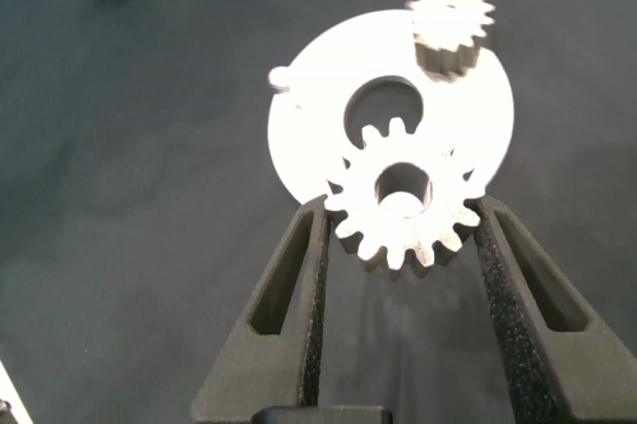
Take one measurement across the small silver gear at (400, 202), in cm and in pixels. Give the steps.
Real size ≈ 3.6 cm
Edges: (360, 256), (440, 149)
Apparent size = √((440 - 360)² + (256 - 149)²) = 134 px
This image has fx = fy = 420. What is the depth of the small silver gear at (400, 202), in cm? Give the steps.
Distance from the camera = focal length × real size / apparent size = 420 × 3.6 / 134 = 11.3 cm
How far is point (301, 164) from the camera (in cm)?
24.3
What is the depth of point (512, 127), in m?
0.226
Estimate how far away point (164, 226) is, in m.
0.263
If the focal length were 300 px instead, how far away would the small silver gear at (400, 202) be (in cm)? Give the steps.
Distance from the camera = focal length × real size / apparent size = 300 × 3.6 / 134 = 8.1 cm
